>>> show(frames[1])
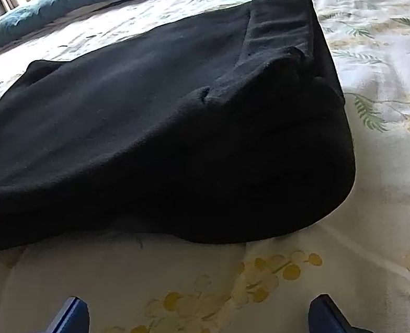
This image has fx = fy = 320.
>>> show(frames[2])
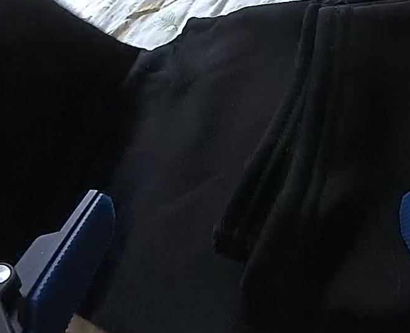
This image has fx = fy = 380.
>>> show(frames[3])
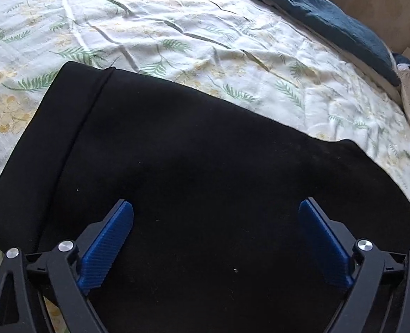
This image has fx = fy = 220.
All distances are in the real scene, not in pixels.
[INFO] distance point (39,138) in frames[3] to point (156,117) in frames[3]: 8cm
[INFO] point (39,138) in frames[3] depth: 11cm
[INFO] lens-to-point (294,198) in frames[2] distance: 14cm
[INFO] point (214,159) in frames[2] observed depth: 20cm
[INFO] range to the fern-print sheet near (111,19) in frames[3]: 22cm
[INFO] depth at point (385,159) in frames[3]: 31cm
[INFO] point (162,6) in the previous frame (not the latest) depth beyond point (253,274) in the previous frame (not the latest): 30cm
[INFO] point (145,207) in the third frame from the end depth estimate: 15cm
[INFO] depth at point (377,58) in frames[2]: 14cm
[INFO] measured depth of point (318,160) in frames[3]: 19cm
